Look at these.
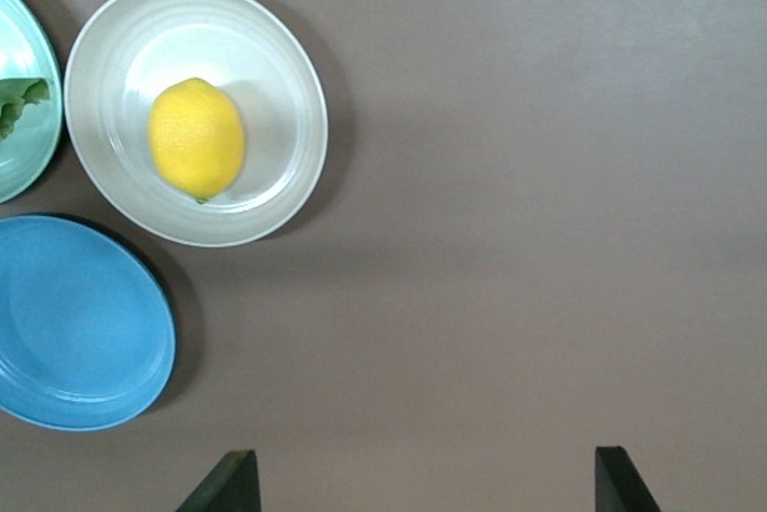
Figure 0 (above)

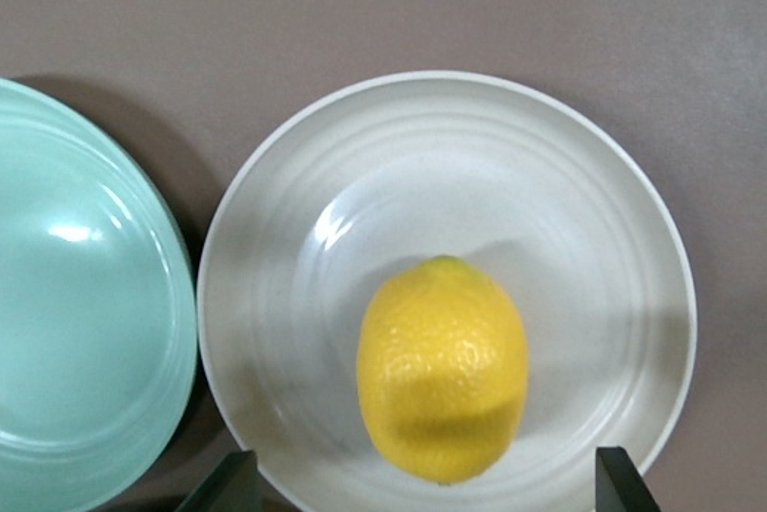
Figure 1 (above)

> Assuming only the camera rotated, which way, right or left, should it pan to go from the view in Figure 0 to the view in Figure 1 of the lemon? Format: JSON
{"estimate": "left"}
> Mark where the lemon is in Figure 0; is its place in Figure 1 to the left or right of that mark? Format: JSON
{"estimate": "right"}
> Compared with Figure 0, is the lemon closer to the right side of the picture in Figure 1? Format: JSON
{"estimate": "yes"}
